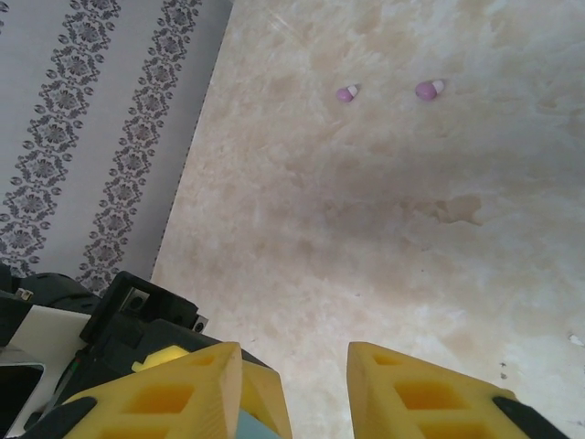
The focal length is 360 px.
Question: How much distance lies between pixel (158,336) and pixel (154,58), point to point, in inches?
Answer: 27

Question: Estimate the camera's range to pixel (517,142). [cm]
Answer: 30

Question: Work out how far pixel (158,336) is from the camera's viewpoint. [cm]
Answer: 14

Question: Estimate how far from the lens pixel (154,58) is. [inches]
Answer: 27

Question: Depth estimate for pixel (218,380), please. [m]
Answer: 0.07

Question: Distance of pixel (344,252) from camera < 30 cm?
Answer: no

